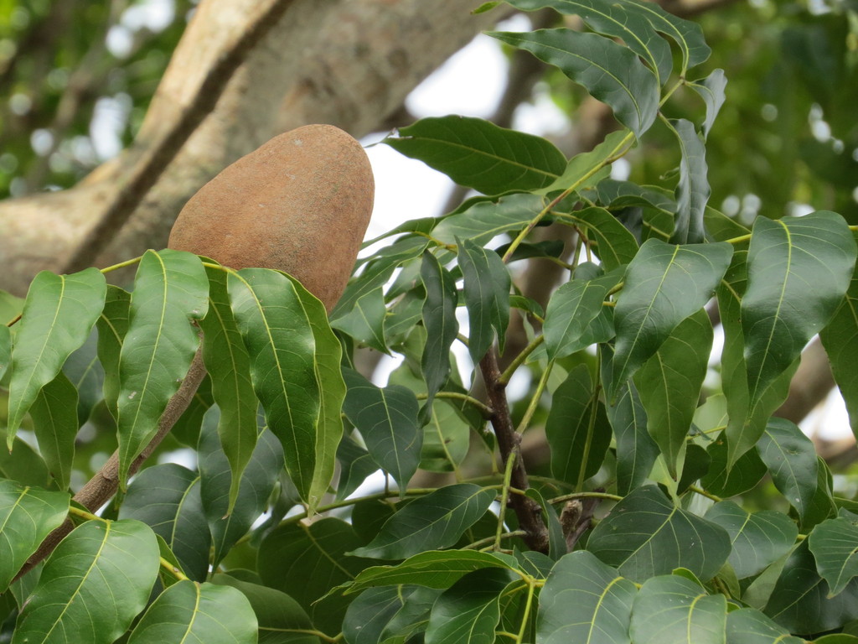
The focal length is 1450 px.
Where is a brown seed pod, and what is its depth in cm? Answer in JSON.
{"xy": [286, 210], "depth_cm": 62.9}
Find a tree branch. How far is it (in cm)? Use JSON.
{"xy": [512, 450], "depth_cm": 71.6}
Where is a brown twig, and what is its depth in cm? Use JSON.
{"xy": [111, 467], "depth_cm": 62.7}
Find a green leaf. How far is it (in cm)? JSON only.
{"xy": [229, 380], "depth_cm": 63.0}
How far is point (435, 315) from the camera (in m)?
0.675
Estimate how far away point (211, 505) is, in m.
0.694
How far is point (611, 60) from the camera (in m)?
0.673
